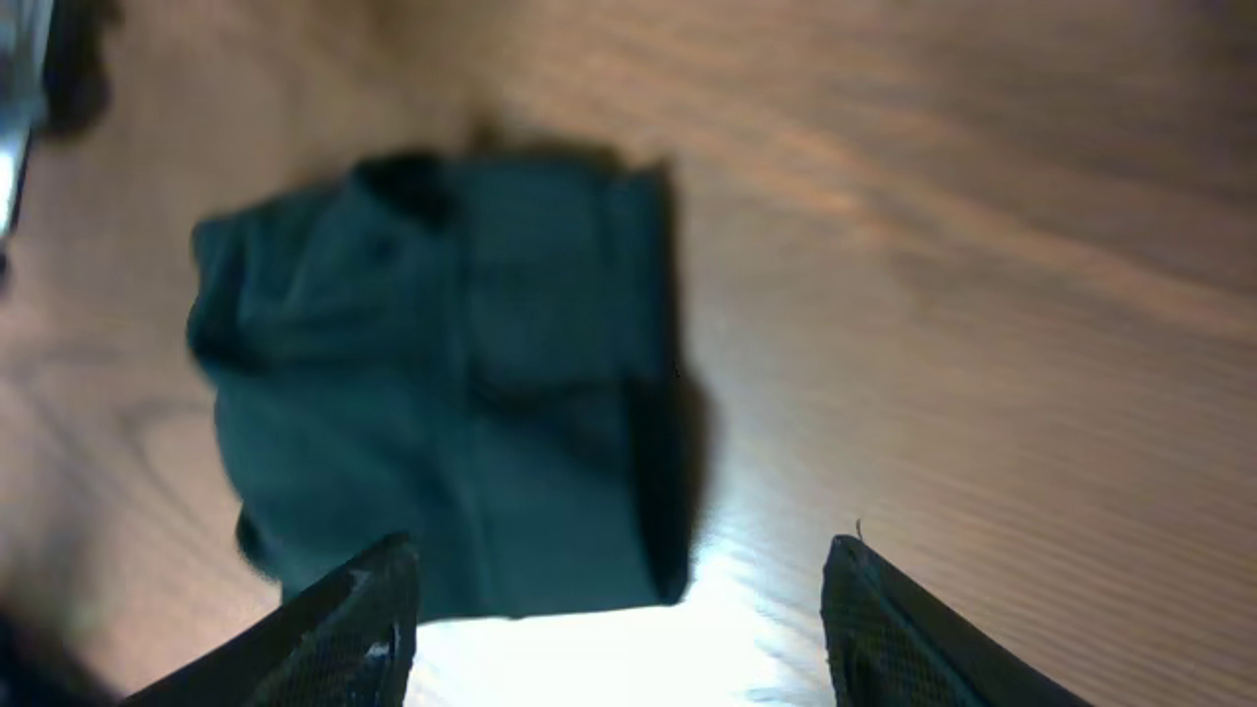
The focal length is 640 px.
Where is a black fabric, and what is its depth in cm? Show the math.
Position in the image: (435, 336)
Edge pixels: (217, 401), (677, 372)
Apparent size = √((677 − 217)² + (401 − 372)²) = 461 px
Real size ≈ 18.9 cm
Depth = focal length × real size ÷ apparent size = 640 × 18.9 ÷ 461 = 26.2 cm
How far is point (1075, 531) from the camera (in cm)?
23.4
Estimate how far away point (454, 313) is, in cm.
25.3
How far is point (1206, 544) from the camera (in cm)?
22.3
